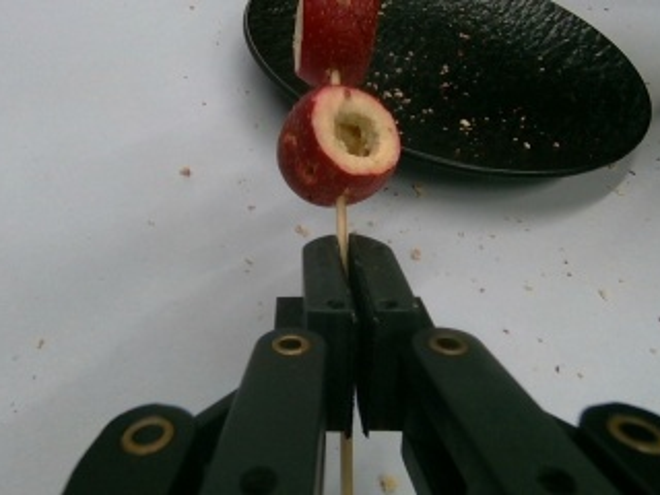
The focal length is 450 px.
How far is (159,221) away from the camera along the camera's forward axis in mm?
162

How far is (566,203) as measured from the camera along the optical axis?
0.206 metres

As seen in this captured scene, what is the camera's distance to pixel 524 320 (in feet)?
0.532

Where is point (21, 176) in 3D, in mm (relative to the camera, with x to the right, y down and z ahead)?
(-119, -27, 164)

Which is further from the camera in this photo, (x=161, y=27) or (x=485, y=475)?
(x=161, y=27)

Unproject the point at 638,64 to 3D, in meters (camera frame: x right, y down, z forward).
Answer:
(0.201, -0.119, 0.306)

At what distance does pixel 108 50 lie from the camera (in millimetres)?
224

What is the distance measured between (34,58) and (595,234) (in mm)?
272

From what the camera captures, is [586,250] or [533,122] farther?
[533,122]

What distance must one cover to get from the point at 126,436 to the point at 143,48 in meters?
0.229

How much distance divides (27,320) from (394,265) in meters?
0.114

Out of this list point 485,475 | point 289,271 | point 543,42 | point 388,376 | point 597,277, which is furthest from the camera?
point 543,42

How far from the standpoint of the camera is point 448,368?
6.5 centimetres

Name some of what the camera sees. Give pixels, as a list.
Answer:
- skewer [341,221]

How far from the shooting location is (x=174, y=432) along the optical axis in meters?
0.056

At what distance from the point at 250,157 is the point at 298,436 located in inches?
6.07

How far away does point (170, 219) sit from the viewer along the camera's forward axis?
0.163 metres

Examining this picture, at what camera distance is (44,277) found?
140 mm
